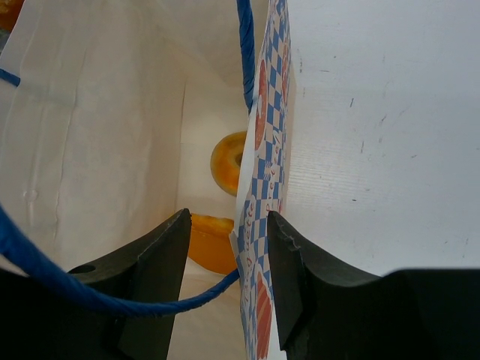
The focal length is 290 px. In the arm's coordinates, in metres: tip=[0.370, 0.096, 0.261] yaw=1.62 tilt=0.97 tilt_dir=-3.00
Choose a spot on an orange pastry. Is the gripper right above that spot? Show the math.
Orange pastry: at (226, 160)
Going straight down, the gripper lands at: (261, 211)
Offset right in the picture ≈ -0.041 m
Offset up in the picture ≈ 0.062 m
Picture right, in the arm's axes = (cos(yaw), sin(yaw)) = (cos(1.62), sin(1.62)) = (-0.049, 0.999)
Picture up, in the arm's axes = (-sin(yaw), cos(yaw)) = (-0.999, -0.049)
Move = offset right × picture right + offset up × picture up = -0.041 × (-0.049, 0.999) + 0.062 × (-0.999, -0.049) = (-0.060, -0.044) m
Goal = tip + move = (0.370, 0.096) + (-0.060, -0.044) = (0.310, 0.052) m
Distance to move = √((-0.060)² + (-0.044)²) = 0.074 m
Lined up (within 0.02 m)? 0.074 ≥ 0.02, so no
